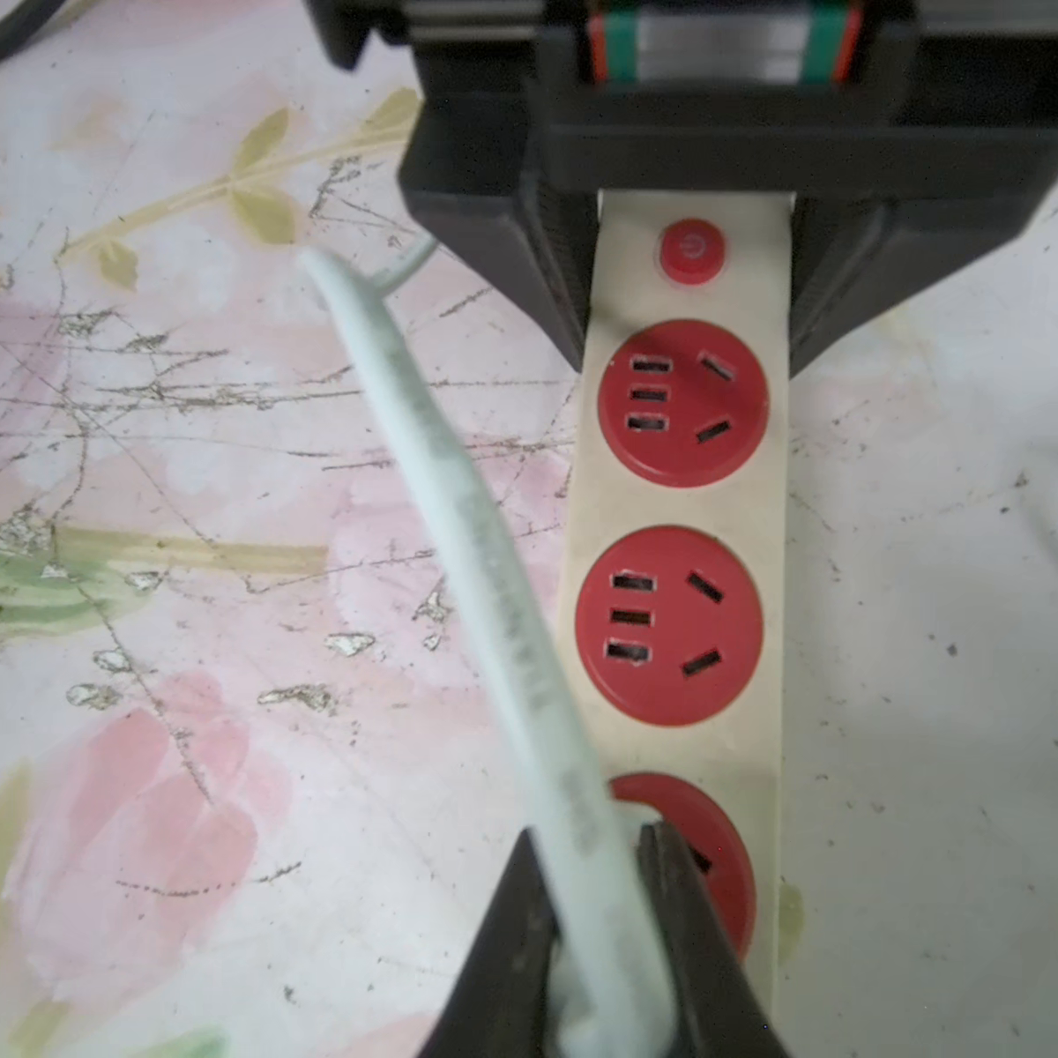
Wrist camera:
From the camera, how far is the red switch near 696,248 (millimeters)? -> 135 millimeters or so.
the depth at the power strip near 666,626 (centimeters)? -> Looks like 11 centimeters.
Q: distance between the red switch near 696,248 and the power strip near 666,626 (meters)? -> Roughly 0.08 meters.
